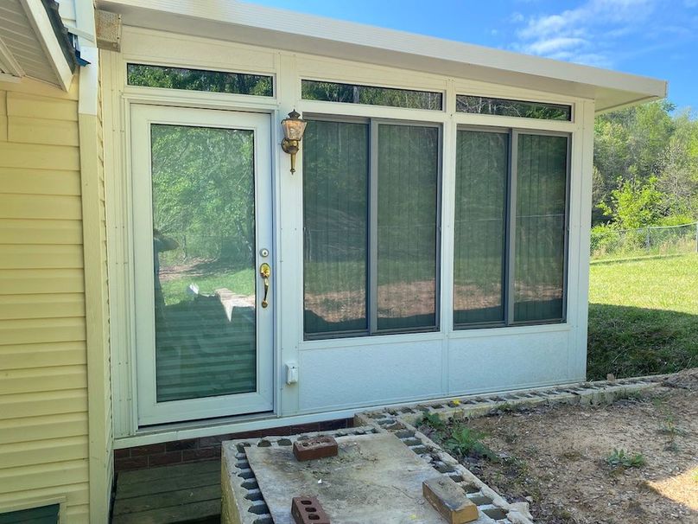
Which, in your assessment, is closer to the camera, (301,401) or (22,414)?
(22,414)

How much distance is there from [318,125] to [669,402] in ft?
9.89

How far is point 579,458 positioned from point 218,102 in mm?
2759

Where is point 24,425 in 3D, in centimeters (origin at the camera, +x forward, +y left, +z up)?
(218, 137, -69)

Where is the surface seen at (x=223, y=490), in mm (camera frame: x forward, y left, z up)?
(2412, 588, -1069)

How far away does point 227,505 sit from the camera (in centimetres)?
226

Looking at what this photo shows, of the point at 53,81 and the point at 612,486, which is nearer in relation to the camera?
the point at 53,81

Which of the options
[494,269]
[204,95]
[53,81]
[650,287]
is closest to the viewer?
[53,81]

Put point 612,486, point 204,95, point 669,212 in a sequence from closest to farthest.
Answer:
point 612,486 < point 204,95 < point 669,212

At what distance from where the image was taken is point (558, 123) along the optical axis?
3.85 metres

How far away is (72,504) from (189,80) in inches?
86.2

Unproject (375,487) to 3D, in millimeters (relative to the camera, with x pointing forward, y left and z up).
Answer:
(2172, -111, -948)

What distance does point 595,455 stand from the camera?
9.01 ft

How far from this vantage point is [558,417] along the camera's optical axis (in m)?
3.27

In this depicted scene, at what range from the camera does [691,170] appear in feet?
73.7

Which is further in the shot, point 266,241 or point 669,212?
point 669,212

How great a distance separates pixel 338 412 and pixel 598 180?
80.6ft

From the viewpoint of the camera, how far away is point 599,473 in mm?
2561

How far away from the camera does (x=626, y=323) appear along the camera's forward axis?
6.05 meters

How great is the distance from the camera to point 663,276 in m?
9.99

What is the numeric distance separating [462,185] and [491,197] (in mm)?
260

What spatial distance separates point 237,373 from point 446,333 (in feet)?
4.75

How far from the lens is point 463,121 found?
11.6 feet
